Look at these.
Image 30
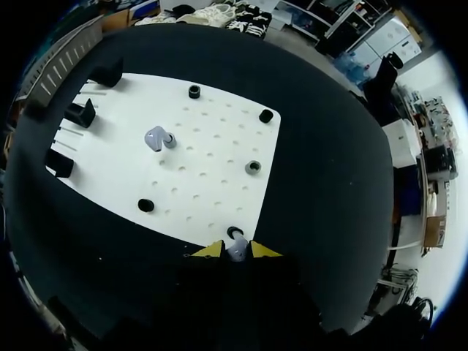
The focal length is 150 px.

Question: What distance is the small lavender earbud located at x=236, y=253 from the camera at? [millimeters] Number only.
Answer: 80

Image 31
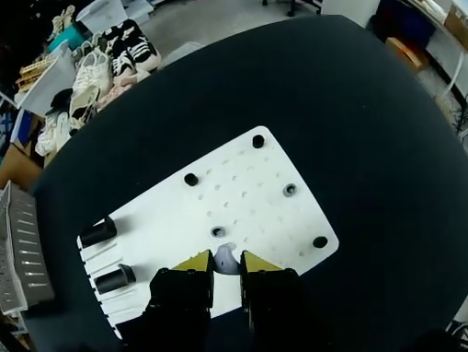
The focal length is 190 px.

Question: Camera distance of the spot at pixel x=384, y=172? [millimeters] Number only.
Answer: 187

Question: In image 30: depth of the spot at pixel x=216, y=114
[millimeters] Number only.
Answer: 145

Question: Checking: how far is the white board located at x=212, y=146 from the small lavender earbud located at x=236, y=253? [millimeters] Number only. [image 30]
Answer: 97

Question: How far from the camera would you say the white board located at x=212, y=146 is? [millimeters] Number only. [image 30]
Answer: 140

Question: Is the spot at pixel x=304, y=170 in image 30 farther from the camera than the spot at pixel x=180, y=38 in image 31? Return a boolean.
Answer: false

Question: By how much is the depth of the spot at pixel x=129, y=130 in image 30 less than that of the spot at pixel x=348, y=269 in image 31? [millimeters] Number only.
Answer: 43

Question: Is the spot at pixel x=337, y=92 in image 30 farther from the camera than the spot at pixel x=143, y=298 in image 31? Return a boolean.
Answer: true

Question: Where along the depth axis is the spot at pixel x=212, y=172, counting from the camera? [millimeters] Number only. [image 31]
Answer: 203

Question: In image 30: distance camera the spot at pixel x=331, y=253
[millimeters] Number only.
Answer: 166

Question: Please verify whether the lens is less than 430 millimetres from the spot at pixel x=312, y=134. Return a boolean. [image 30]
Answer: true

